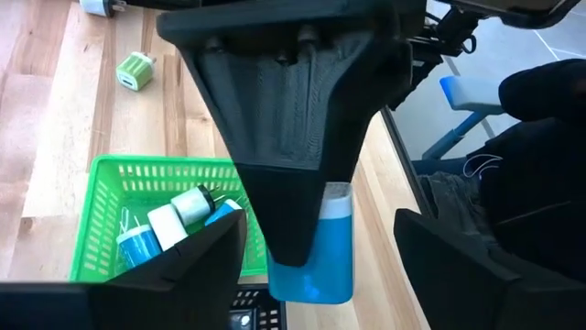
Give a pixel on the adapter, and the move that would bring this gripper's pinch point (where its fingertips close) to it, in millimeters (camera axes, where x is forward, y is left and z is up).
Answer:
(326,247), offset (-12, 0, -7)

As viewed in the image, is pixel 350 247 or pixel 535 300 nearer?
pixel 535 300

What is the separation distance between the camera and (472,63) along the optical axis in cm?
172.3

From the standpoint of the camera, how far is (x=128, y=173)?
0.920 feet

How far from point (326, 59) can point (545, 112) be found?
0.637 metres

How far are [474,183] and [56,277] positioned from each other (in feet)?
2.548

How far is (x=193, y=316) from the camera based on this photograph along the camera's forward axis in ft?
0.211

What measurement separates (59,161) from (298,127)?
1.070ft

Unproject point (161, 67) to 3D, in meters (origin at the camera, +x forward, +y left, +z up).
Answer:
(0.397, 0.181, 0.135)

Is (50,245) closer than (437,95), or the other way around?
(50,245)

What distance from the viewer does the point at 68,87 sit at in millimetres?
341

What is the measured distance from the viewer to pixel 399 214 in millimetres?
104

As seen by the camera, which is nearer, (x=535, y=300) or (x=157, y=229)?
(x=535, y=300)

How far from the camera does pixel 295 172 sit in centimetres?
8.5

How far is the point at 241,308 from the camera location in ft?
0.849

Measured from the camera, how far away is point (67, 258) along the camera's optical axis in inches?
10.31

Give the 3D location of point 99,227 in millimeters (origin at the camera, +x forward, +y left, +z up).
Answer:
(250, 167, -51)

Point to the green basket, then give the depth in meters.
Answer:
[109, 211], 0.272 meters

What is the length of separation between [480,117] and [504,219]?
0.283 m
